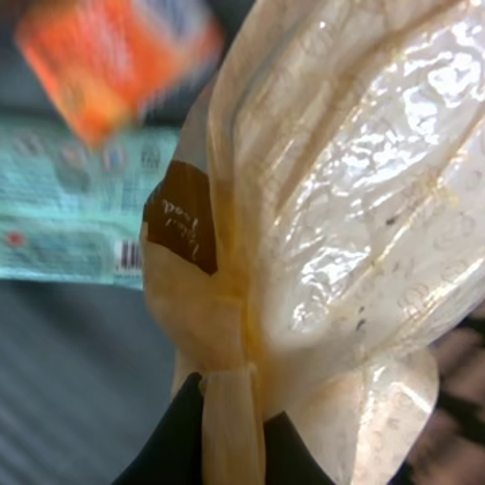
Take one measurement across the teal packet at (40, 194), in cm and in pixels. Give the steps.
Physical size: about 7.7 cm
Edges: (33, 281), (47, 120)
Size in pixels = sqrt((47 - 33)^2 + (281 - 120)^2) = 162 px
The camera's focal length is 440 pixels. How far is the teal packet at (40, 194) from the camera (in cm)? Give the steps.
Distance = focal length * physical size / size in pixels = 440 * 7.7 / 162 = 20.9 cm
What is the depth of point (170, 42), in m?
0.191
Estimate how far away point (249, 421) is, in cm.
7.0
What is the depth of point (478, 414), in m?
0.163
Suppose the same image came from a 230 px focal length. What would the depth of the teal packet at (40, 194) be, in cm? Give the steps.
Distance = focal length * physical size / size in pixels = 230 * 7.7 / 162 = 10.9 cm
